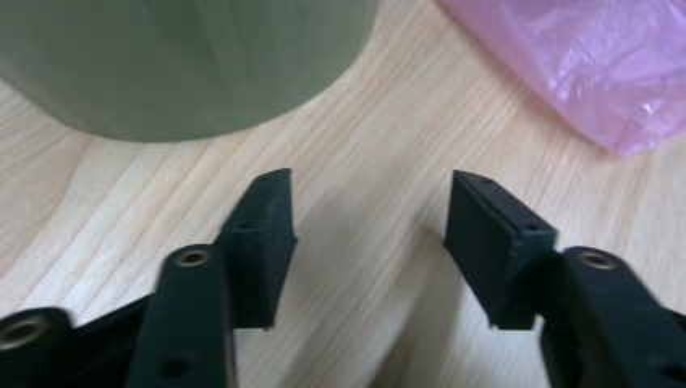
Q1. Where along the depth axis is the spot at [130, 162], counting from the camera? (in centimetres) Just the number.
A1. 12

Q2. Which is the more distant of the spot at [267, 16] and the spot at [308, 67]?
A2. spot at [308, 67]

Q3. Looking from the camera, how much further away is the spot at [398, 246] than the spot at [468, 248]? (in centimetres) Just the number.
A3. 2

